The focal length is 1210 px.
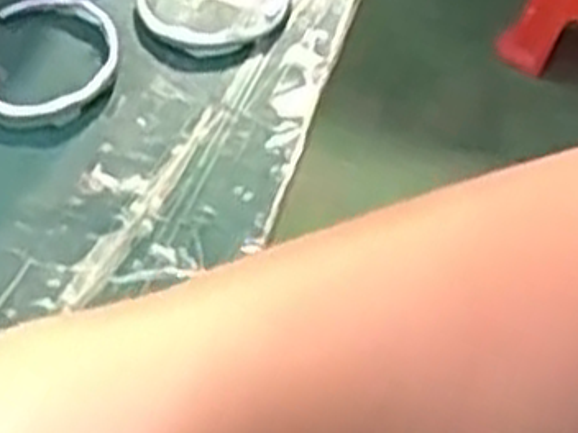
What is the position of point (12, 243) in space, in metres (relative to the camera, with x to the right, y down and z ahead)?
(-0.090, 0.009, 0.391)

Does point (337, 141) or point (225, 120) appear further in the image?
point (337, 141)

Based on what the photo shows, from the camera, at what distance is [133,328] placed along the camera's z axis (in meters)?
0.29

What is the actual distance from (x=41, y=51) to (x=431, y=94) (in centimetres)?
107.7

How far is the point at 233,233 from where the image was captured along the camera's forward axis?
0.41 metres

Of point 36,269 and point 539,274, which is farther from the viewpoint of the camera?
point 36,269

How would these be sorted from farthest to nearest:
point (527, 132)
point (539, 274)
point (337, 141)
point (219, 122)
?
point (527, 132) → point (337, 141) → point (219, 122) → point (539, 274)

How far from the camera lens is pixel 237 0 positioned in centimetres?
47.4

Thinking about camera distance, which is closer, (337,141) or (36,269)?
(36,269)

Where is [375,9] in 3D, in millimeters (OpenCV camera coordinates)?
(111, -267, 1546)

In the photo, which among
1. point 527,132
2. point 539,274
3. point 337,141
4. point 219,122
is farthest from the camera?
point 527,132

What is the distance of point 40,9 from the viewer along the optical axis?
1.509 feet

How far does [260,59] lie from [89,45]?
0.215 ft

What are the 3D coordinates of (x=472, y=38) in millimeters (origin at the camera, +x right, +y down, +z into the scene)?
(246, -240, 1632)

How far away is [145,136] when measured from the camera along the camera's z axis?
16.92 inches

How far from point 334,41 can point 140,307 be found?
0.679ft

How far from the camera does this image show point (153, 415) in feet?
0.88

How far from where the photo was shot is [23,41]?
45.1 cm

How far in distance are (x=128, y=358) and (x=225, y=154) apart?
0.16m

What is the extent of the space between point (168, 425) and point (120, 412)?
0.44 inches

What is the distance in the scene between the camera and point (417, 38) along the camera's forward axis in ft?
5.19

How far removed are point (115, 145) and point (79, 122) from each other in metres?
0.02

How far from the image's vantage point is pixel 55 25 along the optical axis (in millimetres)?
459
